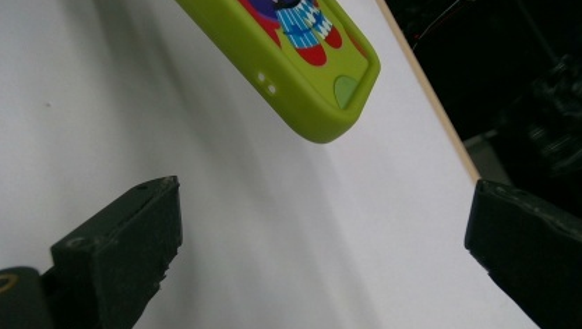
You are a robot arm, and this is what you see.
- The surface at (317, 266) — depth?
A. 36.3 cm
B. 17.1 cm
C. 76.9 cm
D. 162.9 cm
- B
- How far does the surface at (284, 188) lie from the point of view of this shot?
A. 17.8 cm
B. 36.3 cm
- A
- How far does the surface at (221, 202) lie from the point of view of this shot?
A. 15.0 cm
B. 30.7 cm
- A
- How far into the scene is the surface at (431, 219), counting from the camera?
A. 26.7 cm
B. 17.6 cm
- A
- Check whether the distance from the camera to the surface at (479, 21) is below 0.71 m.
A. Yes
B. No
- B
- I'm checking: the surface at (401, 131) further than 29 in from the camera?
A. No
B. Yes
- A
